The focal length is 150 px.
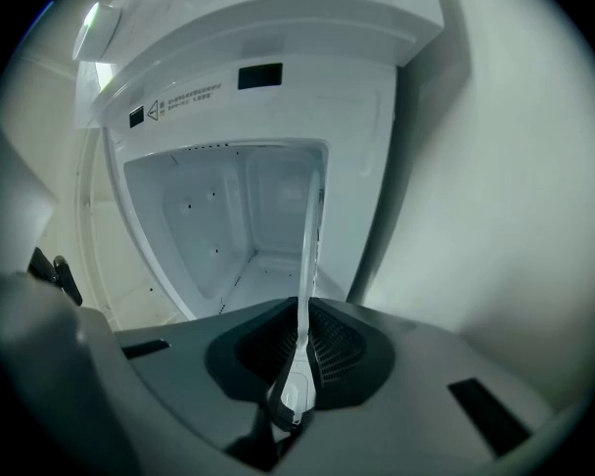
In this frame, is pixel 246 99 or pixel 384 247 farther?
pixel 384 247

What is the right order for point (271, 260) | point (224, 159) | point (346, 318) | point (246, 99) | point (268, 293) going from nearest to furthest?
point (246, 99), point (346, 318), point (224, 159), point (268, 293), point (271, 260)

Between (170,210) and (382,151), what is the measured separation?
21.7cm

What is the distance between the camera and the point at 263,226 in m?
0.392

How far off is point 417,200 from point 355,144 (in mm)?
43

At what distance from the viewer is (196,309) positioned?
0.647ft

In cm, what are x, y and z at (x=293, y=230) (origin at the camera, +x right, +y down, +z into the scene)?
(-1.2, -1.9, 38.9)

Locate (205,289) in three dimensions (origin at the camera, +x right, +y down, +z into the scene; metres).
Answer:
(-0.159, 0.089, 0.227)

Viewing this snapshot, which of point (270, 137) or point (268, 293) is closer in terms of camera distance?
point (270, 137)

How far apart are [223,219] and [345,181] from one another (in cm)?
29.2

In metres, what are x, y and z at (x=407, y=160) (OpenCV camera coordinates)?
(0.064, -0.045, 0.067)

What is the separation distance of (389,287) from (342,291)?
37 mm

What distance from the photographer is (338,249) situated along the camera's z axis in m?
0.091

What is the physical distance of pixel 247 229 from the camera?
1.240ft

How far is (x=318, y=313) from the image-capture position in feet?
0.305

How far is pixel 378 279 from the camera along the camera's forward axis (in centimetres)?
10.3

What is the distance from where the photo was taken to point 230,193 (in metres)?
0.298

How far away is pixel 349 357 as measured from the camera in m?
0.063

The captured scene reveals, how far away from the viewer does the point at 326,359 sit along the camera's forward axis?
0.283 ft

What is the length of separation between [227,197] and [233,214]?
1.75 inches

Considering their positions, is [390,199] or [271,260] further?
[271,260]

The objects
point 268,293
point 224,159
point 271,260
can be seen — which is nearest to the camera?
point 224,159

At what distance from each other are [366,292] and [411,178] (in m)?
0.099
